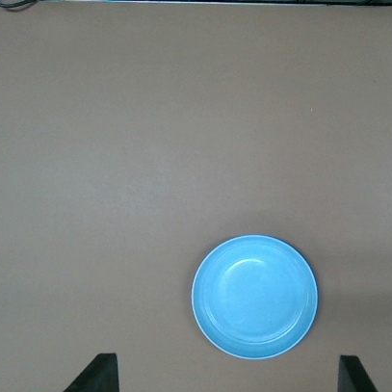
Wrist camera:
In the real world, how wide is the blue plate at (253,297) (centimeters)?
20.2 cm.
